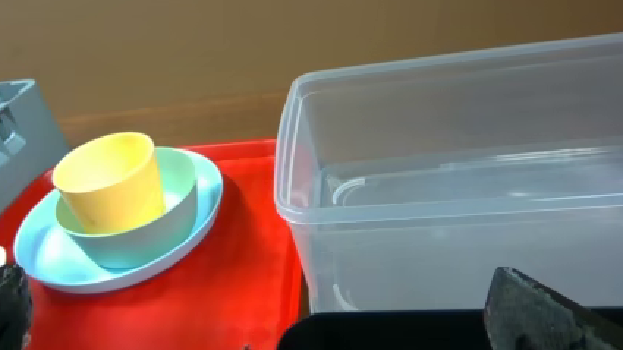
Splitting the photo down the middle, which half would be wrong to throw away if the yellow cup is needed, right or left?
left
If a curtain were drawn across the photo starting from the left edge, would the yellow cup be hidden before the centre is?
yes
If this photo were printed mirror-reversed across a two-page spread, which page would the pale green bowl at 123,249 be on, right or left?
right
